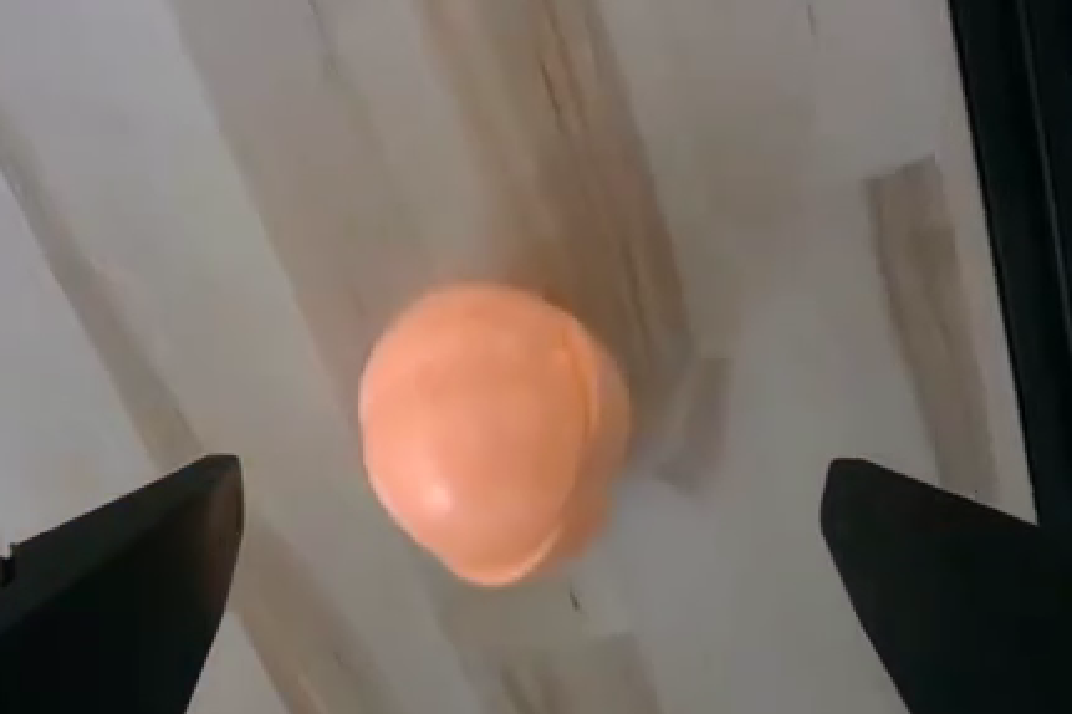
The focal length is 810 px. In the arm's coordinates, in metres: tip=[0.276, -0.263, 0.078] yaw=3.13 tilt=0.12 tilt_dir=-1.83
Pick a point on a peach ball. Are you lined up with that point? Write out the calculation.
Peach ball: at (491, 424)
Where the gripper would land: (515, 408)
Offset right in the image ≈ -0.005 m
Offset up in the image ≈ -0.003 m
Image right, in the arm's axes = (cos(yaw), sin(yaw)) = (cos(3.13), sin(3.13)) = (-1.000, 0.012)
Image up, in the arm's axes = (-sin(yaw), cos(yaw)) = (-0.012, -1.000)
Move = offset right × image right + offset up × image up = -0.005 × (-1.000, 0.012) + (-0.003) × (-0.012, -1.000) = (0.005, 0.003) m
Goal = tip + move = (0.276, -0.263) + (0.005, 0.003) = (0.281, -0.260) m
Distance to move = √(0.005² + 0.003²) = 0.006 m
Lined up (within 0.02 m)? 0.006 < 0.02, so yes
